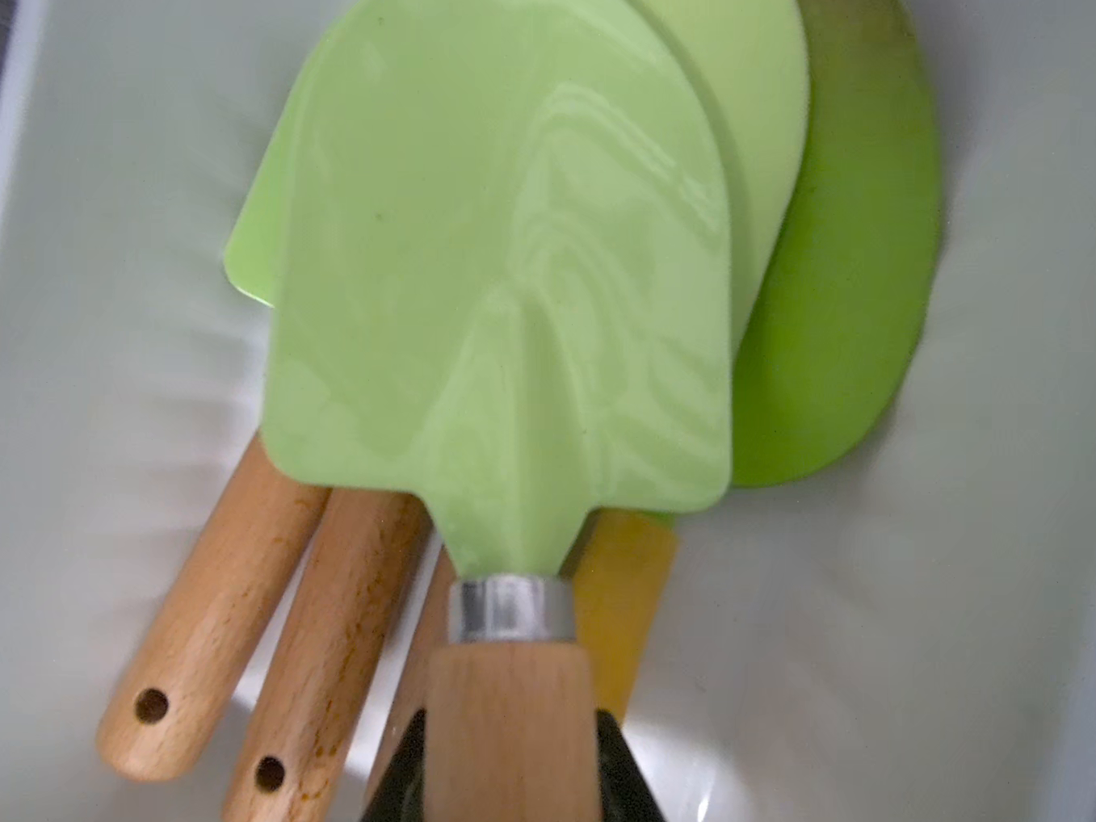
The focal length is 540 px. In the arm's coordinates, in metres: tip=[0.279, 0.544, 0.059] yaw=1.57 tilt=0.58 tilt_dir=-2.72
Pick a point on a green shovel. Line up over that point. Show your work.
Green shovel: pixel (500, 274)
Going straight down, the gripper lands at: (529, 736)
Offset right in the image ≈ -0.001 m
Offset up in the image ≈ 0.072 m
Image right, in the arm's axes = (cos(yaw), sin(yaw)) = (cos(1.57), sin(1.57)) = (0.001, 1.000)
Image up, in the arm's axes = (-sin(yaw), cos(yaw)) = (-1.000, 0.001)
Move = offset right · image right + offset up · image up = -0.001 · (0.001, 1.000) + 0.072 · (-1.000, 0.001) = (-0.072, -0.001) m
Goal = tip + move = (0.279, 0.544) + (-0.072, -0.001) = (0.207, 0.543) m
Length of the move = √((-0.072)² + (-0.001)²) = 0.072 m
Already lined up (within 0.02 m)? 0.072 ≥ 0.02, so no
